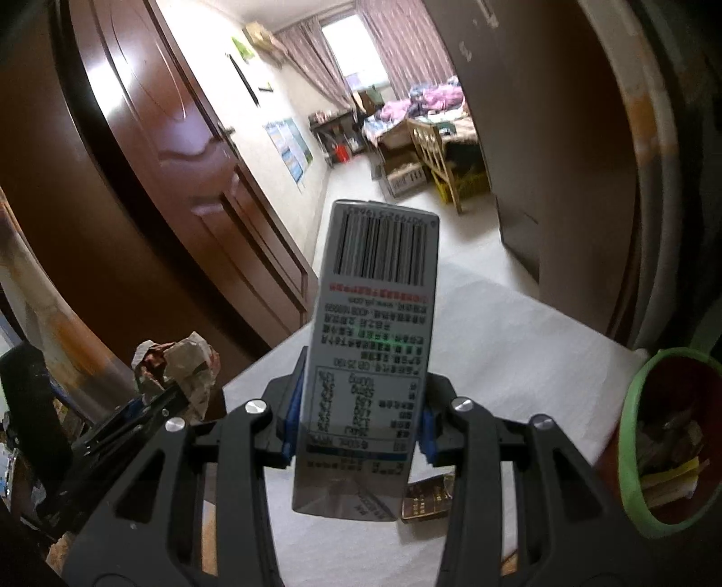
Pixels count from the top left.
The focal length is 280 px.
The crushed foil wrapper near (184,370) is how far from the camera? No need to be exact.
Approx. 16 centimetres
How wide is the rectangular milk carton near (370,361), so I know how far to open the claw? No need to be exact.
Approx. 4 centimetres
